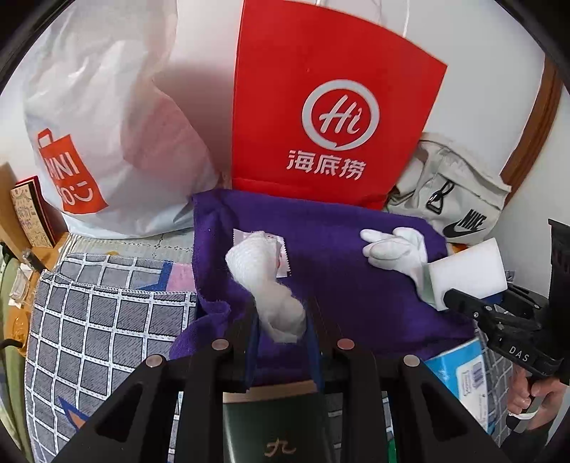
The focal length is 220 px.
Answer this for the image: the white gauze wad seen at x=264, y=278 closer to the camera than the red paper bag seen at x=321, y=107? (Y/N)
Y
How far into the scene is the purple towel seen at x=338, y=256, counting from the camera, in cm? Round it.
27 cm
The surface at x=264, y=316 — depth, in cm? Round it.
10 cm
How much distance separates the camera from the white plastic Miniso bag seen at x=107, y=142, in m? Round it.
0.11 m
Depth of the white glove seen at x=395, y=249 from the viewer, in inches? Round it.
10 in
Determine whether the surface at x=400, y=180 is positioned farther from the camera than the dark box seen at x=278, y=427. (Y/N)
Y
